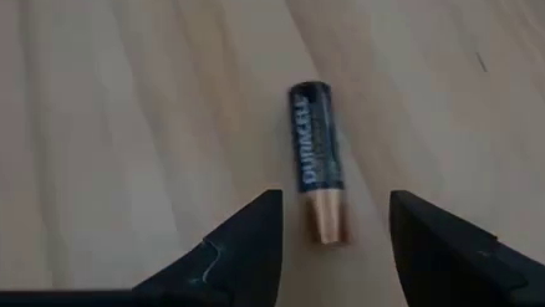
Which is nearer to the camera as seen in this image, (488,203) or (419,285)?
(419,285)

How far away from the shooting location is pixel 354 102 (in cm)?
13.1

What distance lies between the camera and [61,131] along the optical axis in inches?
5.15

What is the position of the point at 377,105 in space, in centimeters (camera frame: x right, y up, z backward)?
(3.5, 1.6, -13.1)

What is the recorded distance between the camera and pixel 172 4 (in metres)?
0.14

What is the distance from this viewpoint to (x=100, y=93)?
5.28 inches

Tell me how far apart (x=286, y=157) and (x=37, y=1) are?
0.345 ft

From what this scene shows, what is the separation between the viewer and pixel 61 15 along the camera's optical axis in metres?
0.14

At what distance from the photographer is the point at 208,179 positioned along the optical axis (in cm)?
12.5

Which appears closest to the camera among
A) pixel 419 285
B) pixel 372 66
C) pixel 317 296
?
pixel 419 285

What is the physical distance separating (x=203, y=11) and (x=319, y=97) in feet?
0.18

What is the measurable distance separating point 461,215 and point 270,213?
0.07m

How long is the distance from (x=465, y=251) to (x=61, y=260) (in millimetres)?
107

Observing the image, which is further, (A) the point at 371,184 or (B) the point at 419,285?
(A) the point at 371,184

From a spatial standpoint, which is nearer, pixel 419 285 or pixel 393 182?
pixel 419 285

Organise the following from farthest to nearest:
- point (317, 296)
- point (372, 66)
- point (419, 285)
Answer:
point (372, 66) > point (317, 296) > point (419, 285)

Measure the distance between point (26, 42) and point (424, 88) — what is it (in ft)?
0.45

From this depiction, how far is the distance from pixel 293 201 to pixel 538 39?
4.13 inches

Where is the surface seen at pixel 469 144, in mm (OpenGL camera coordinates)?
(63, 3, -126)

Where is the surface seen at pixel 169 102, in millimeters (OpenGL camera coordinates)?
(-33, 17, -133)

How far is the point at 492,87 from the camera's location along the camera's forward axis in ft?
0.43

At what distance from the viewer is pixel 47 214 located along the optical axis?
4.86 inches

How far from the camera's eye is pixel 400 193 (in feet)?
0.34
